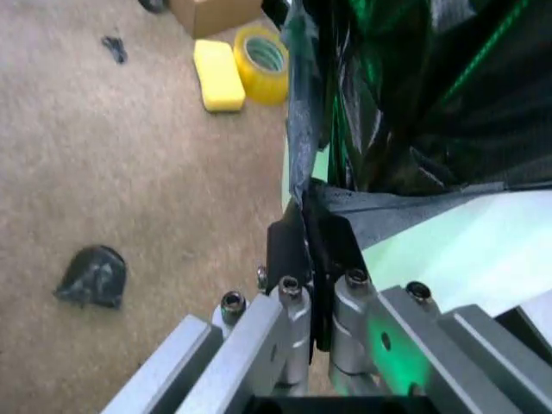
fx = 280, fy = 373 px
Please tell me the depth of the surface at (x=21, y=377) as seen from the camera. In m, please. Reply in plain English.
The distance between the lens and the surface at (x=21, y=377) is 0.251 meters.
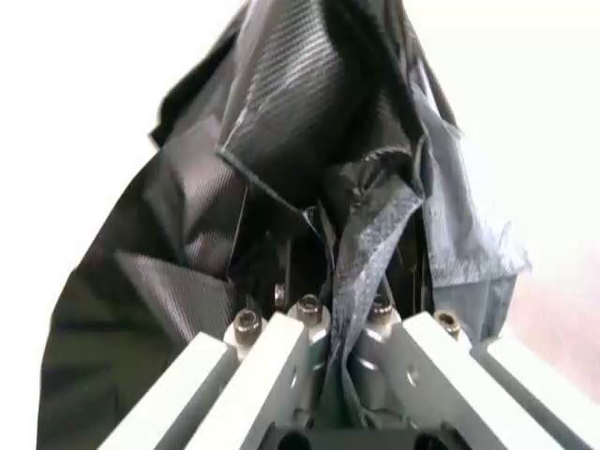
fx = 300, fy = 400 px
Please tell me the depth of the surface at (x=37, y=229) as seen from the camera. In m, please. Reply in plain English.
The distance between the lens and the surface at (x=37, y=229) is 0.221 meters.
